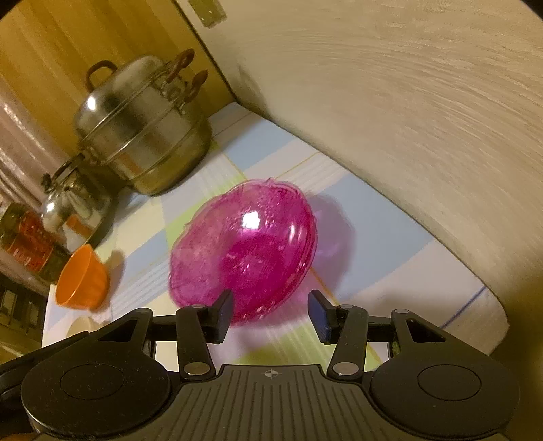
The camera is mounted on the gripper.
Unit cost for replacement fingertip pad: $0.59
Tell me the distance between the point @ x=83, y=280 and the pink dish @ x=244, y=248. (Unit: centimetres)
I'd say 32.3 centimeters.

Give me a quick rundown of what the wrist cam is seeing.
A translucent pink bowl sits on a pale striped surface, with light spots scattered around its rim. Shiny metal cookware and a small orange cup are at the left by a brown patterned backdrop, and a plain beige panel runs along the right. Black gripper fingers reach in from the bottom edge.

Depth-wise, the point @ x=83, y=280 or the pink dish @ x=244, y=248: which comes first?
Looks like the pink dish.

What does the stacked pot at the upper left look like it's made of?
It looks like shiny metal, probably stainless steel.

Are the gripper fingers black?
Yes, they're black.

Of the surface at x=376, y=266 and the steamer pot @ x=143, y=132, which has the smaller depth?
the surface at x=376, y=266

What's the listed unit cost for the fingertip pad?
$0.59

What depth would a depth sensor at the camera report for the surface at x=129, y=123 (centimetres)?
Roughly 39.8 centimeters.

